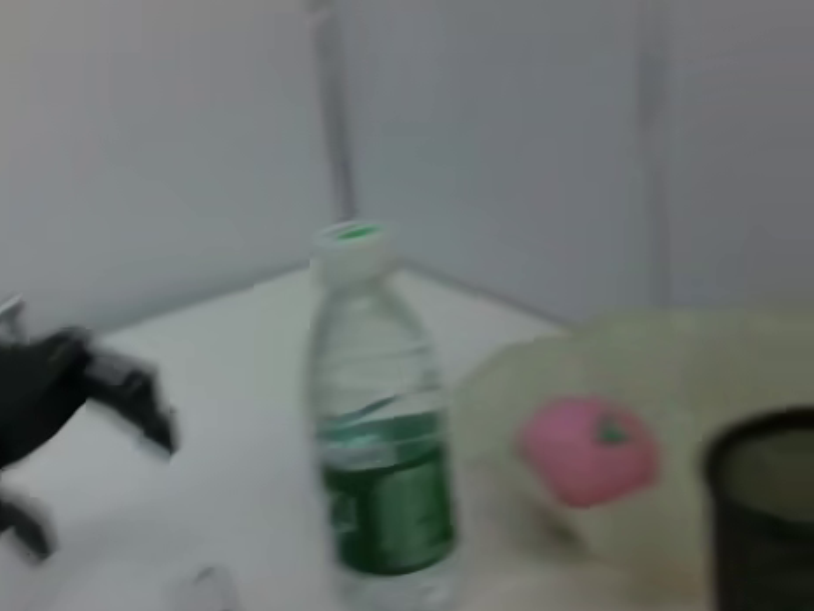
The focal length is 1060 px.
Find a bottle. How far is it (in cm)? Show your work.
Pixel: (377, 393)
Edge pixels: (313, 430), (444, 418)
Size in the image = √((444 - 313)² + (430 - 418)²) = 132 px
Actual size ≈ 5.6 cm
Depth = focal length · actual size / size in the image = 1060 · 5.6 / 132 = 45.0 cm
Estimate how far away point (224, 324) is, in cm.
90.9
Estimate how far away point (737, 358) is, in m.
0.583
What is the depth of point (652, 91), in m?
0.626
